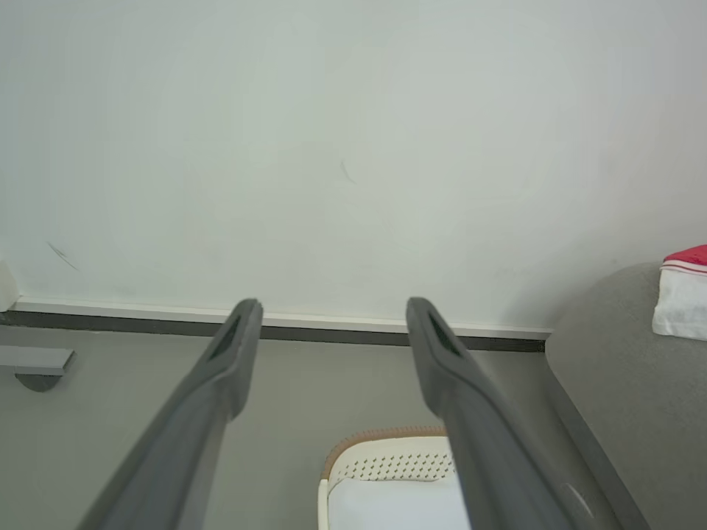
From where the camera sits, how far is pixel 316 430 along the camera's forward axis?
23.67 inches

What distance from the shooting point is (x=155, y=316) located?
0.68 m

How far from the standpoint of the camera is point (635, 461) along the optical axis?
49.5 cm

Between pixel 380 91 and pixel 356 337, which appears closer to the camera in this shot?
pixel 380 91

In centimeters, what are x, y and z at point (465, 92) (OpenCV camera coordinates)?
(16.1, -24.9, 53.5)

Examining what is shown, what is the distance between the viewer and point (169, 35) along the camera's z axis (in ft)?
1.47

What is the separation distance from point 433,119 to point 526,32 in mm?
158

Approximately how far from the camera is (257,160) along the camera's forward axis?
551 millimetres

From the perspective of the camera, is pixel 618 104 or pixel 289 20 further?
pixel 618 104

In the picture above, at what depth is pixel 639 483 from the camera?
1.600 ft

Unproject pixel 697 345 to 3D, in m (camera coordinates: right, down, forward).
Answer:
(0.437, 0.103, 0.465)

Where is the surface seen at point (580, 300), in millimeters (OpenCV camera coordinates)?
(400, 64, 653)

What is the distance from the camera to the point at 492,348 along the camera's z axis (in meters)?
0.85

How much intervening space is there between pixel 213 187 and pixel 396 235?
1.061ft

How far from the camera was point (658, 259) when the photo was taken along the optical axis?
29.99 inches

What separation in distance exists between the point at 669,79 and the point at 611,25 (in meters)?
0.14

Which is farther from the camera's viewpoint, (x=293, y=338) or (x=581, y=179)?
(x=293, y=338)

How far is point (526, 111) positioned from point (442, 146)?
0.432ft

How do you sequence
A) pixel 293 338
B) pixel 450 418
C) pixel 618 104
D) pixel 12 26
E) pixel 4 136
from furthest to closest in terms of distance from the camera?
pixel 293 338
pixel 618 104
pixel 4 136
pixel 12 26
pixel 450 418

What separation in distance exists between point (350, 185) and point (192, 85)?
0.884ft

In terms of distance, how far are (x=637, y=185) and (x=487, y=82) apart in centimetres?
35.4

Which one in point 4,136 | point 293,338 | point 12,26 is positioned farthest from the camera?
point 293,338

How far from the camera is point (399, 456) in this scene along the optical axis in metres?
0.48
